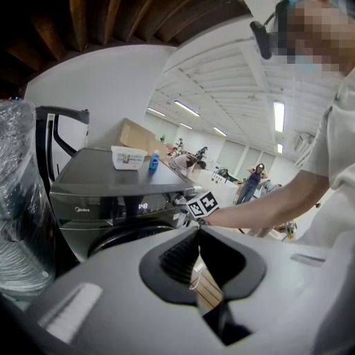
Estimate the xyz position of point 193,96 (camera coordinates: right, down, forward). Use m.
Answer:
(0.409, -2.609, 2.810)

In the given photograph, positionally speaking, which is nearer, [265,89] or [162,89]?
[265,89]

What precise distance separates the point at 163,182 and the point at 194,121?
207.19 inches

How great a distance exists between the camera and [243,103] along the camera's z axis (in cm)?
199.6

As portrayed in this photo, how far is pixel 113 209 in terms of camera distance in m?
0.325

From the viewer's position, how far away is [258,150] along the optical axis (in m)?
3.885

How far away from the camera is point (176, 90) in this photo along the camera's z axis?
2.814 meters

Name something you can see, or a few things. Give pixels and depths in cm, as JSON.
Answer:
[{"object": "machine", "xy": [110, 201], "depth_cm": 31.0}]

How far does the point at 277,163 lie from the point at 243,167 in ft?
5.125

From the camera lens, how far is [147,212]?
41.0 cm

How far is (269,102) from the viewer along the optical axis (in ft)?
4.049

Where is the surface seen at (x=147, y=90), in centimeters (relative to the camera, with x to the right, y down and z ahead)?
(-51.1, -133.8, 136.7)

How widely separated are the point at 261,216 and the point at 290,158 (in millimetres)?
5161

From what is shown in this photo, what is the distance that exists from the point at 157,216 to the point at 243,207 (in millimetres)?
350

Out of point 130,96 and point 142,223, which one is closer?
point 142,223

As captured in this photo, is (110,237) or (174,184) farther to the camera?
(174,184)

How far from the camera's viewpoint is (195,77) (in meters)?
1.871

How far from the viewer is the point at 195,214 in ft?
1.122
